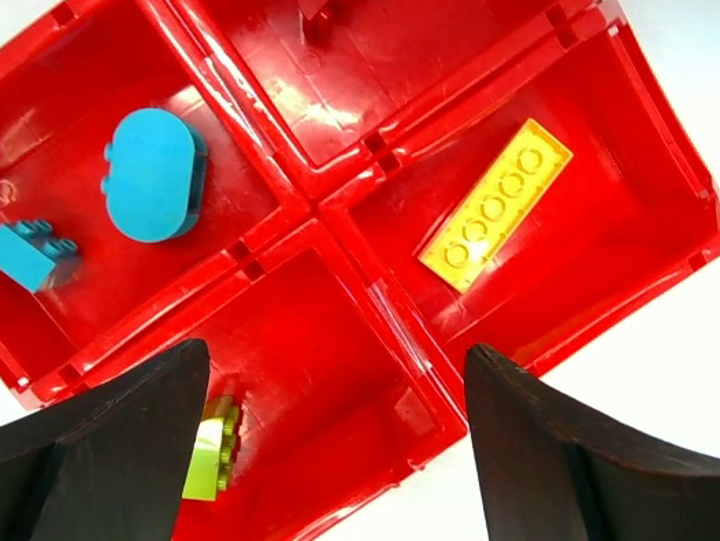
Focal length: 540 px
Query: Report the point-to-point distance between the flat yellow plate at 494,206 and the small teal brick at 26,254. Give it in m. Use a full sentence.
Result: A straight line from the flat yellow plate at 494,206 to the small teal brick at 26,254 would be 0.235 m long.
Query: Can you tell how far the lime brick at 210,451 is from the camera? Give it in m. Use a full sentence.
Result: The lime brick at 210,451 appears at a camera distance of 0.268 m.
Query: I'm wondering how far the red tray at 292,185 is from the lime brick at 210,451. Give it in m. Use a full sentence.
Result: The distance from the lime brick at 210,451 to the red tray at 292,185 is 0.145 m.
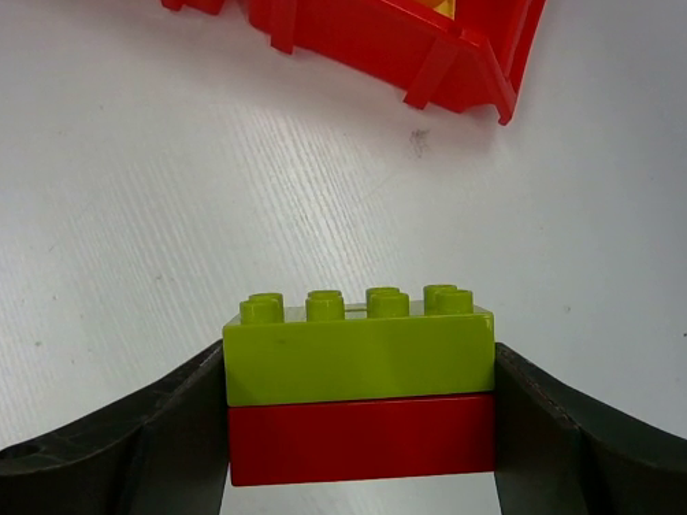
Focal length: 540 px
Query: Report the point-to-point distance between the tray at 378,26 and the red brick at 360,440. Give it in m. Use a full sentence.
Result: A straight line from the tray at 378,26 to the red brick at 360,440 would be 0.235 m long.
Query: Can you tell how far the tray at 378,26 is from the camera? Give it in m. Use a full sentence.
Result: The tray at 378,26 appears at a camera distance of 0.290 m.
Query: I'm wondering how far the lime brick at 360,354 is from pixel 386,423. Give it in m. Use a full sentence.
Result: The distance from pixel 386,423 to the lime brick at 360,354 is 0.018 m.
